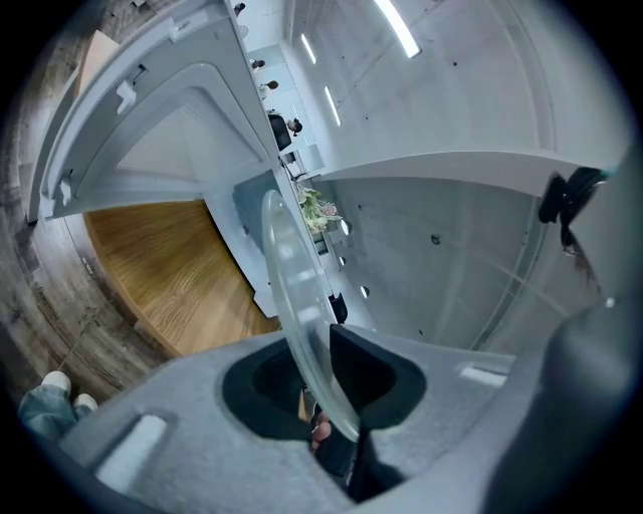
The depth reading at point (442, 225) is 85.4 inches.
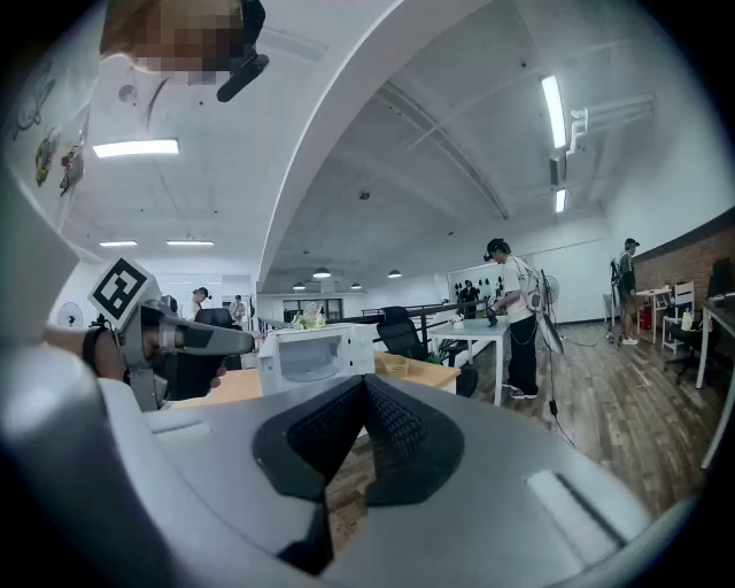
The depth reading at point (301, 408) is 2.6 inches.
